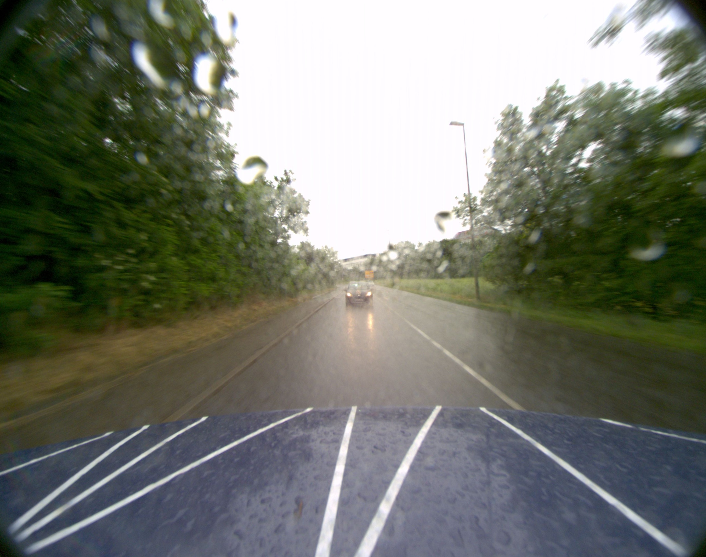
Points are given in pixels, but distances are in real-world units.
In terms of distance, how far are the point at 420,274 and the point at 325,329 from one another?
59482 mm

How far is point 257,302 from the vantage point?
13.3m

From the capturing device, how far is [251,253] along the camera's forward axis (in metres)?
12.1

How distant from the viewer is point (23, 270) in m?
5.23

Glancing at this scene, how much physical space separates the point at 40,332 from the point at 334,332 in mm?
6263

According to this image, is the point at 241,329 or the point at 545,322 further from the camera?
the point at 241,329

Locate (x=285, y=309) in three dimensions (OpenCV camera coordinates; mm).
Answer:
(-4032, 1852, 14978)

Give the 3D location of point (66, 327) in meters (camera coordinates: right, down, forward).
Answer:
(-5.82, 1.00, 5.10)

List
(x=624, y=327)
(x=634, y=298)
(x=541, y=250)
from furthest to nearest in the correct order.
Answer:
(x=541, y=250) → (x=634, y=298) → (x=624, y=327)

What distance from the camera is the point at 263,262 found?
13600 millimetres

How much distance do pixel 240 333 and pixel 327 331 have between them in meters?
3.22

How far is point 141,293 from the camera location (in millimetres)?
6428

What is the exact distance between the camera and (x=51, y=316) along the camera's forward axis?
427cm

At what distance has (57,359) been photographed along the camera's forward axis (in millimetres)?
4307

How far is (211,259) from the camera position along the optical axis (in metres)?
8.72

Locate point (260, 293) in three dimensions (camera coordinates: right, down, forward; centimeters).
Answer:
(-550, 87, 1478)

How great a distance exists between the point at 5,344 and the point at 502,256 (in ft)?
52.0

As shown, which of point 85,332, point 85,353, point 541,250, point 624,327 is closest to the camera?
point 85,353

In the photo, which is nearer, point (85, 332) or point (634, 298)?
point (85, 332)

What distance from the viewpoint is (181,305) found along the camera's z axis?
22.3ft

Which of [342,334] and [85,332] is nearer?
[85,332]

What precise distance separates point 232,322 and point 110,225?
4990 millimetres

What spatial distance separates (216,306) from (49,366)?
214 inches
